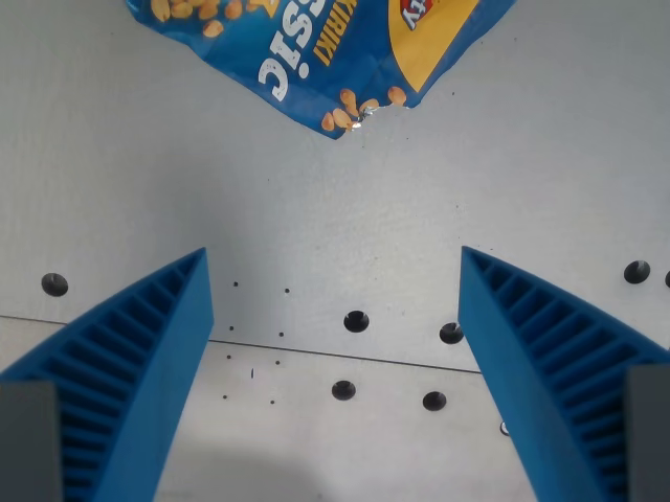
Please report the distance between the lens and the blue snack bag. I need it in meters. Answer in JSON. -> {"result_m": 0.356}
